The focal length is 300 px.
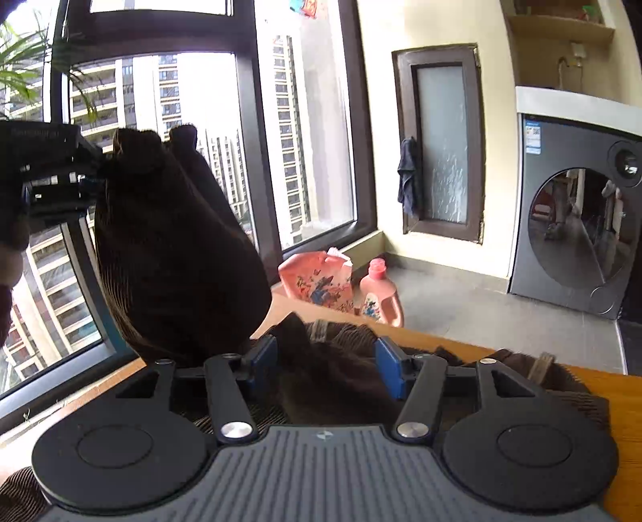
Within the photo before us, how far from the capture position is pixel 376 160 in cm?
163.7

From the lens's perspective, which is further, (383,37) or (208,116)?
(383,37)

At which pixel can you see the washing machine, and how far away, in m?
(578,217), 0.951 m

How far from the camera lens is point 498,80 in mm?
1058

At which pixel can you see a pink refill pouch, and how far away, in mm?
[316,285], 1041 mm

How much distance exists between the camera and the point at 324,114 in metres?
1.466

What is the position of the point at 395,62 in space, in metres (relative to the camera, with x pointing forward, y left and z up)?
(1.306, -0.384, 1.142)

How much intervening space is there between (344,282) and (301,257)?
0.173 meters

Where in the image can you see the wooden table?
(618, 397)

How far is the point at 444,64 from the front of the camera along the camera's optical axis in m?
1.168

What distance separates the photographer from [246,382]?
83mm

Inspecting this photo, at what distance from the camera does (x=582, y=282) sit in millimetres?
967

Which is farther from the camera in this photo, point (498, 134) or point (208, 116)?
point (498, 134)

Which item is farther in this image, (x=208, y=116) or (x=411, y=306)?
(x=411, y=306)

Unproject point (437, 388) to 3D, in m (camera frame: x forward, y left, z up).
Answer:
(0.072, -0.030, -0.031)

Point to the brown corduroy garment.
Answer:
[176, 257]

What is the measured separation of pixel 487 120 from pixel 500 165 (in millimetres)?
236

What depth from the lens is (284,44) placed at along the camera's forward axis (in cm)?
113.8

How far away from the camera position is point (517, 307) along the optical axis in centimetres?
123.4

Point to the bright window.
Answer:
(168,100)

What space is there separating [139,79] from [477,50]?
147.5 centimetres

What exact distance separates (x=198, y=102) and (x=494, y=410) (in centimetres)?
113.7

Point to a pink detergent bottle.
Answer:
[379, 292]
